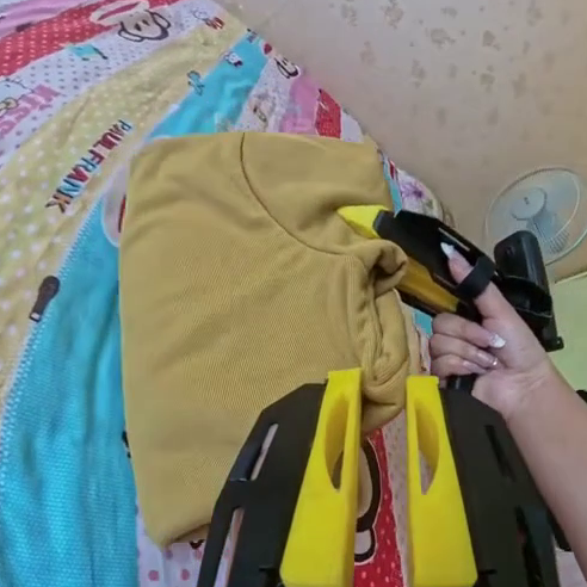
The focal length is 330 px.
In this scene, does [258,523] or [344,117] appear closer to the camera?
[258,523]

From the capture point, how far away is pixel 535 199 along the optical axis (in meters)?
0.884

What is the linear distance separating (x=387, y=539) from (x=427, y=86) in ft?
4.191

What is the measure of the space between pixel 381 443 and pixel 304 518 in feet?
1.233

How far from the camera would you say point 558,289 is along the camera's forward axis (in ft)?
5.091

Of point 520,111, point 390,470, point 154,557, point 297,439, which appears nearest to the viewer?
point 297,439

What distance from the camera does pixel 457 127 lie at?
3.629ft

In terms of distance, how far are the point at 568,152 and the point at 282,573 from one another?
1.658 metres

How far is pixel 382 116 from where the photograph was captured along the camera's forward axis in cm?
111.7

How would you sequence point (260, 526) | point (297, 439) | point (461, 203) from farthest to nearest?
point (461, 203)
point (297, 439)
point (260, 526)

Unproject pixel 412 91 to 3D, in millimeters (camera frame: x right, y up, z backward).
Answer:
(348, 718, -1034)

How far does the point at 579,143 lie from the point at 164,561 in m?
1.724

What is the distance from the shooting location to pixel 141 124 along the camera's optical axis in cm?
39.8

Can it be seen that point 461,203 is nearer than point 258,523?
No

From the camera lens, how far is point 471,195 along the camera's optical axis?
1.306 metres

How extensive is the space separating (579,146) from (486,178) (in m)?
0.448

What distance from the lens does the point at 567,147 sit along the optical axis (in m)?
1.055

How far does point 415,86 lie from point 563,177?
569 millimetres

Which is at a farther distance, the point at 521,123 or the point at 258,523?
the point at 521,123

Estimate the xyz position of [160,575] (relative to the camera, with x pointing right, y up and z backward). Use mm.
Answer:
(-107, -179, -173)

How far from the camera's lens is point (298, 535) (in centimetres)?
6.1

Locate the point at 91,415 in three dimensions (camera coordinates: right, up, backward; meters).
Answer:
(-0.153, -0.076, -0.219)

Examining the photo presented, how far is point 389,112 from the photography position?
43.42 inches
